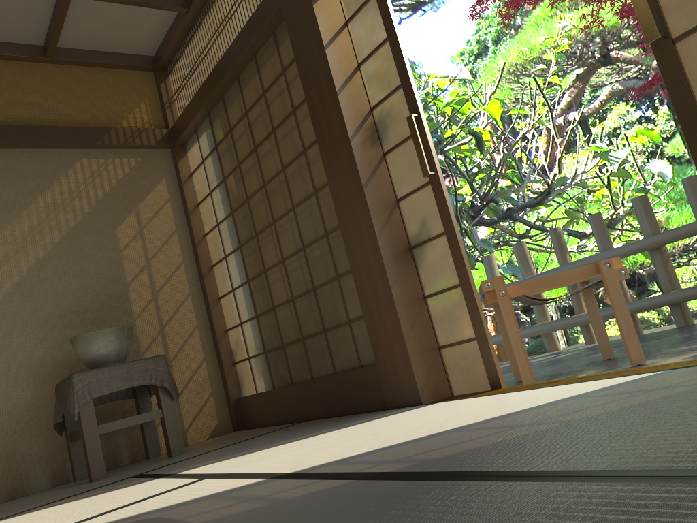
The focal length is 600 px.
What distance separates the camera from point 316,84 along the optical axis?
10.2 feet

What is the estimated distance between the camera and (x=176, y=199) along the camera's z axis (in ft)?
15.3

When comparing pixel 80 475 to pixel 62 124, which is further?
pixel 62 124

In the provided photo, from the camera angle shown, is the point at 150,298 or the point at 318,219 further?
the point at 150,298

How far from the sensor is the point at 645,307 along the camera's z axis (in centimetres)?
460

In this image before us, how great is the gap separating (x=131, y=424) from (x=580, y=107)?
7.08 m

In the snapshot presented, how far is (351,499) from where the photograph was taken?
121cm

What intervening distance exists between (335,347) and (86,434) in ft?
4.67

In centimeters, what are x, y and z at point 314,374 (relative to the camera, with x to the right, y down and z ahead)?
(-20, 67, 360)

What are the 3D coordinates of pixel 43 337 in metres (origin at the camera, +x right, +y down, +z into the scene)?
(-1.95, 0.49, 3.87)

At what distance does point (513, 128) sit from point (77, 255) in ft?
21.0

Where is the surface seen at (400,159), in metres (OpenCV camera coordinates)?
(0.26, -0.50, 2.97)

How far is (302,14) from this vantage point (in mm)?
3138

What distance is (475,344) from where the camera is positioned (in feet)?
8.90

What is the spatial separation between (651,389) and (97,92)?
431cm

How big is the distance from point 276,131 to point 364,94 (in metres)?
0.76

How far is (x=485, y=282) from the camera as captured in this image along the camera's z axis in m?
3.11

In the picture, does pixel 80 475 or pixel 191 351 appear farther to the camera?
pixel 191 351

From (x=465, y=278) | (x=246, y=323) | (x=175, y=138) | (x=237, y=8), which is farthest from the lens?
(x=175, y=138)

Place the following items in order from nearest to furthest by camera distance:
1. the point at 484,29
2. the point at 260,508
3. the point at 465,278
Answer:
the point at 260,508 < the point at 465,278 < the point at 484,29

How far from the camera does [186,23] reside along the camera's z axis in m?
4.35

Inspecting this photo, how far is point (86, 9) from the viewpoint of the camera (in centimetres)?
408

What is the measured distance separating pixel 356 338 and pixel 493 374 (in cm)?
84
